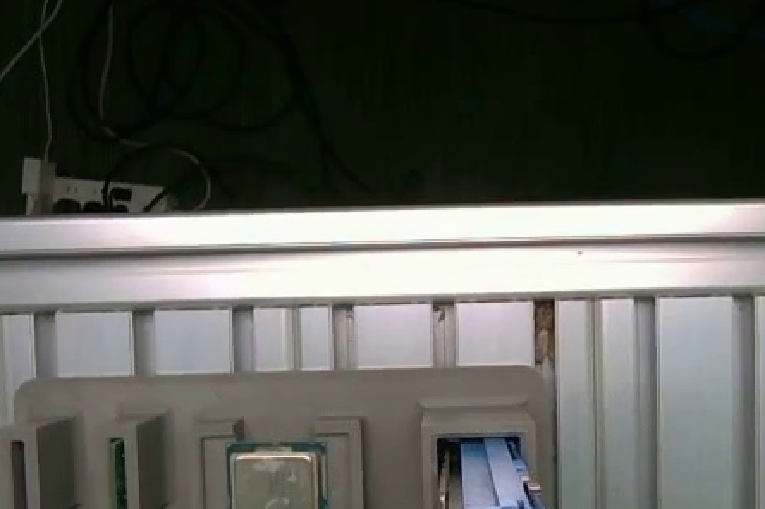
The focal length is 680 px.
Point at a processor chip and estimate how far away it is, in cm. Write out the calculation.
Location: (277, 478)
Edges: (228, 493), (323, 490)
Size in pixels = √((323 - 228)² + (493 - 490)²) = 95 px
Real size ≈ 3.5 cm
Depth = focal length × real size / size in pixels = 680 × 3.5 / 95 = 25.1 cm
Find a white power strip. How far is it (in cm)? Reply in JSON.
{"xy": [52, 195], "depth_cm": 107.0}
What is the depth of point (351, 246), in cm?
27.0
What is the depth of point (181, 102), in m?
1.094
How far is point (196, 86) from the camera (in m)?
1.094
